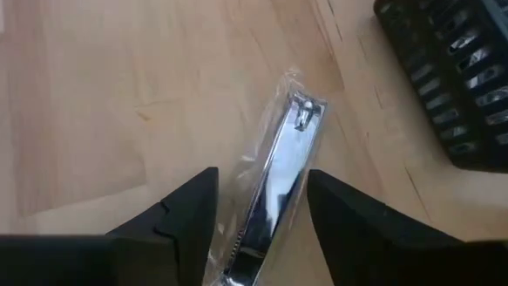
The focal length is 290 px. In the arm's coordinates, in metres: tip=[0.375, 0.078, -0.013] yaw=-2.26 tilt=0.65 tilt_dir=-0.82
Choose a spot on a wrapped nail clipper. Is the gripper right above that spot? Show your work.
Wrapped nail clipper: pixel (280, 181)
Where the gripper would land: (268, 178)
Error right in the picture ≈ 0.003 m
Error up in the picture ≈ -0.001 m
Picture right, in the arm's axes = (cos(yaw), sin(yaw)) = (cos(-2.26), sin(-2.26)) = (-0.636, -0.772)
Picture up, in the arm's axes = (-sin(yaw), cos(yaw)) = (0.772, -0.636)
Move = error right × picture right + error up × picture up = 0.003 × (-0.636, -0.772) + (-0.001) × (0.772, -0.636) = (-0.003, -0.002) m
New position = tip + move = (0.375, 0.078) + (-0.003, -0.002) = (0.372, 0.076) m
Distance to move = √((-0.003)² + (-0.002)²) = 0.004 m
Lined up (within 0.02 m)? 0.004 < 0.02, so yes
